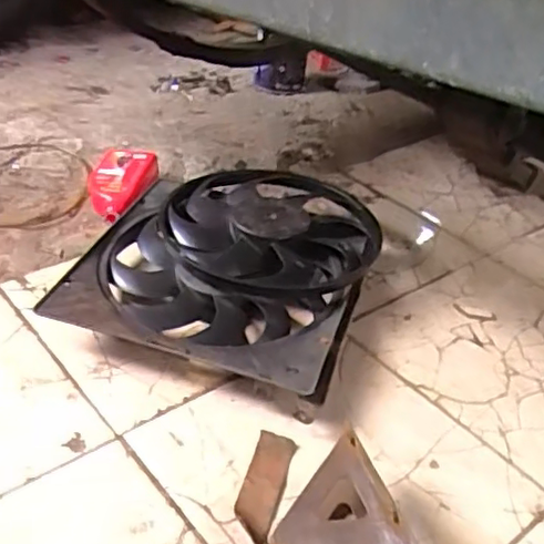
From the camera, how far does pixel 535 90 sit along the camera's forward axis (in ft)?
1.934

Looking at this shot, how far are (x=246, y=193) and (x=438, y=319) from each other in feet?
1.266

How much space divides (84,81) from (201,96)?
0.992ft

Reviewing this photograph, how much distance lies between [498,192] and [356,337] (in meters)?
0.549

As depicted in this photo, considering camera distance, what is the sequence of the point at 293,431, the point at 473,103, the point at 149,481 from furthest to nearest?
the point at 293,431
the point at 149,481
the point at 473,103

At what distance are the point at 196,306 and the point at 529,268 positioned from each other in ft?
2.005

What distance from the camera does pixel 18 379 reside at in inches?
36.91

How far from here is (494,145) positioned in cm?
77.0

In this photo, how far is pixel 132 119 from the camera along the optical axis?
1644 millimetres

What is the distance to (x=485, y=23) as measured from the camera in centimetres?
58.7

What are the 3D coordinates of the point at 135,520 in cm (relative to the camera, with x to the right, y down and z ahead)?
(-15.9, 28.9, 78.6)

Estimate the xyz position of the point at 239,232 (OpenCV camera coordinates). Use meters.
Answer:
(-0.052, -0.063, 1.092)

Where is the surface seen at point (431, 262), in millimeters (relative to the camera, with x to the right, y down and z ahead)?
(282, -17, 1241)

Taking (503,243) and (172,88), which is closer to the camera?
(503,243)

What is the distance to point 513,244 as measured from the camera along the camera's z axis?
131.2 cm

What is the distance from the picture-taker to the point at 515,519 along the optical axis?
2.768 ft

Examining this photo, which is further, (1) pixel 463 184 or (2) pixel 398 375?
(1) pixel 463 184

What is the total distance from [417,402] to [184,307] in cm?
36.9

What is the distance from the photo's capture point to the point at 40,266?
1131mm

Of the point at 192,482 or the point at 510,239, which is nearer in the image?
the point at 192,482

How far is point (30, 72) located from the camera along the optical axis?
1.740m

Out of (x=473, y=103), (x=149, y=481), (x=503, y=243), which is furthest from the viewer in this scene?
(x=503, y=243)

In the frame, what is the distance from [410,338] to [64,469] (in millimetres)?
561
